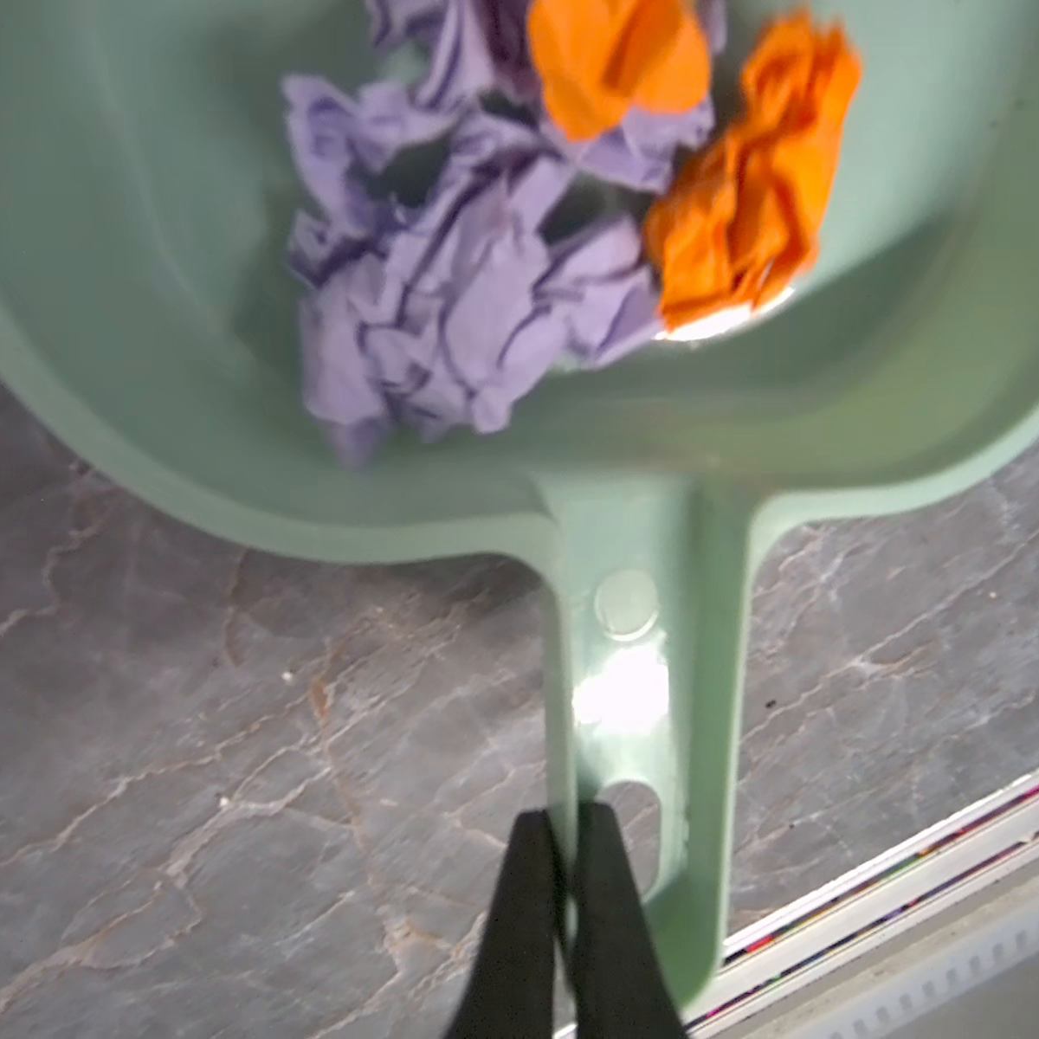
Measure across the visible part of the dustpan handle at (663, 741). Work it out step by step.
Real size ≈ 2.8 cm
Edge pixels: (547, 743), (737, 741)
Size in the image = √((737 − 547)² + (743 − 741)²) = 190 px
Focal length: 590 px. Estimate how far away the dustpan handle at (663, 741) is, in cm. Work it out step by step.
Distance from the camera = focal length × real size ÷ size in the image = 590 × 2.8 ÷ 190 = 8.7 cm
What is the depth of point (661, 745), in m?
0.094
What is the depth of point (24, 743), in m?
0.106
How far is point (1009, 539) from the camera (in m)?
0.139
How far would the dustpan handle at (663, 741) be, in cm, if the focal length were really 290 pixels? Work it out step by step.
Distance from the camera = focal length × real size ÷ size in the image = 290 × 2.8 ÷ 190 = 4.3 cm
